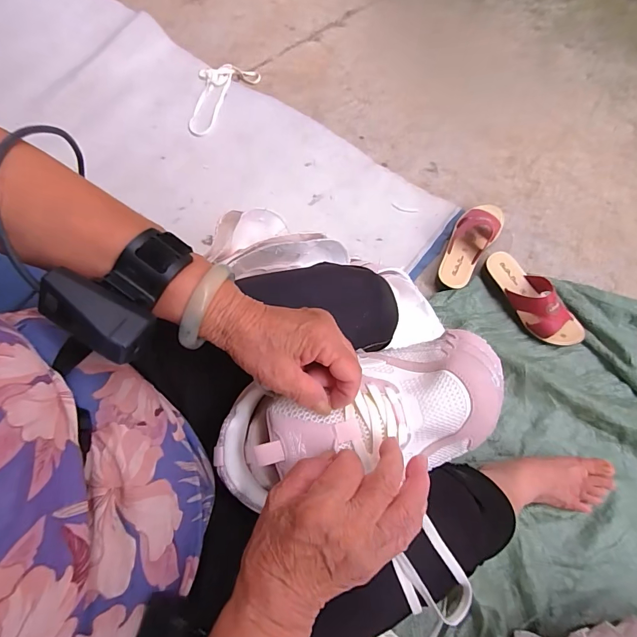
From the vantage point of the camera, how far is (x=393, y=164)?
0.908 meters

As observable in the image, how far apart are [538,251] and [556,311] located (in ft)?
0.601

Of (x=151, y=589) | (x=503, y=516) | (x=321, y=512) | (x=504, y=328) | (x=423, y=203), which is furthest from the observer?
(x=423, y=203)

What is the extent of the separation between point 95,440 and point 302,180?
0.753 m

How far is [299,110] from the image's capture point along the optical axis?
956mm

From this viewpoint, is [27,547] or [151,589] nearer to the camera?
[27,547]

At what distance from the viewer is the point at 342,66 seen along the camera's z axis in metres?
1.008

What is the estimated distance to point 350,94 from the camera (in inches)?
38.60

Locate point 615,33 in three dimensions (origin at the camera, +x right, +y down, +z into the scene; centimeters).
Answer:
(80.7, -77.5, 104.9)

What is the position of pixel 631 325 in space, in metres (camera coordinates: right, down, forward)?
(0.588, 0.013, 0.730)

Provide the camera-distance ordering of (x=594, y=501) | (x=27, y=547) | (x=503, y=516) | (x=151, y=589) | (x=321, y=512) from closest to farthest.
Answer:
(x=27, y=547), (x=321, y=512), (x=151, y=589), (x=503, y=516), (x=594, y=501)

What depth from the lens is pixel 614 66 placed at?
101.9cm

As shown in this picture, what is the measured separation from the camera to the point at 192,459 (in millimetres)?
334

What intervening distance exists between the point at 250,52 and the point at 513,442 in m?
1.118

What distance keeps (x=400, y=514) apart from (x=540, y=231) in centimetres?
81.5

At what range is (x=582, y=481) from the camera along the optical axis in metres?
0.624

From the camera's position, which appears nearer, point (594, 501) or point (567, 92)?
point (594, 501)

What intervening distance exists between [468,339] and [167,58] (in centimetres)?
107.7

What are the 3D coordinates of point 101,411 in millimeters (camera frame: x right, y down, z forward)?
(-153, 65, 276)

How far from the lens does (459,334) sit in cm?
39.2

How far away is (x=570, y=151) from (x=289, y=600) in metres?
1.070

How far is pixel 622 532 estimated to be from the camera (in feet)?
2.129

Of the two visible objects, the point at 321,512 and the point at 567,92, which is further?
the point at 567,92
